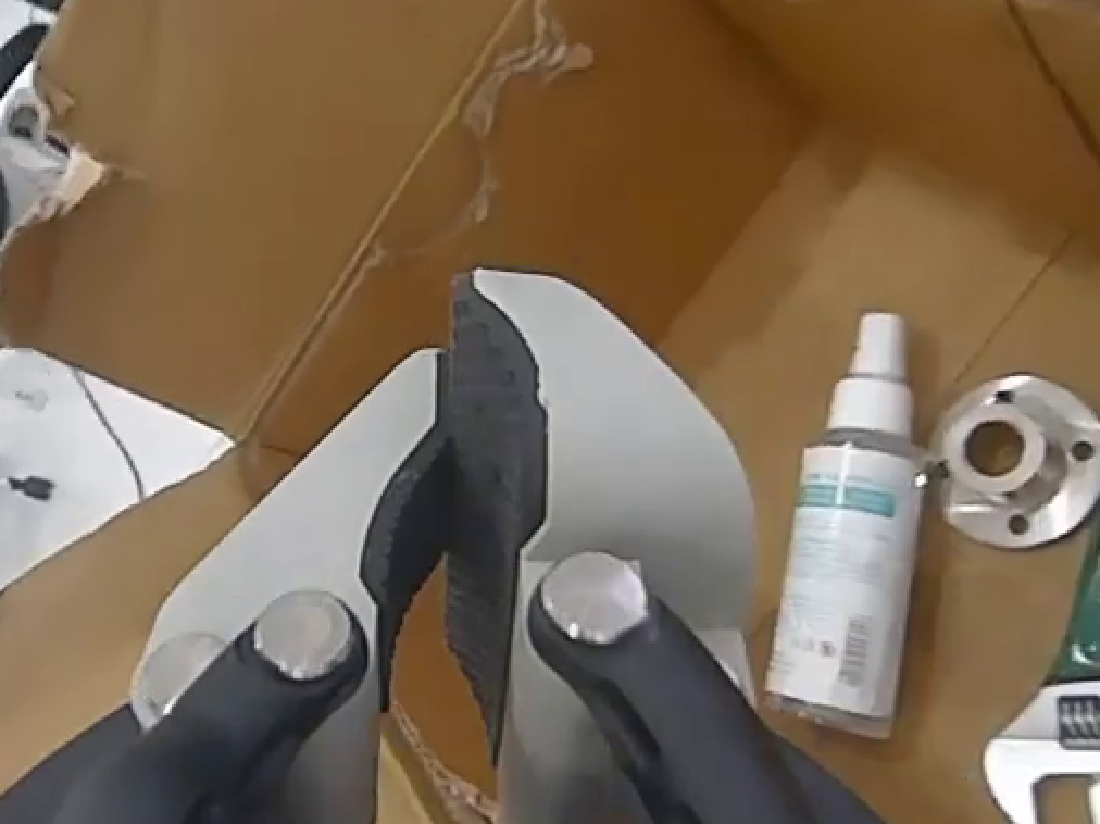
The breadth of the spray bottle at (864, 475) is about 4 centimetres.
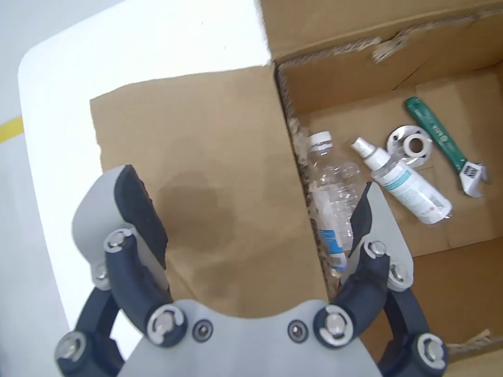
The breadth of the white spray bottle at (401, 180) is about 4 centimetres.
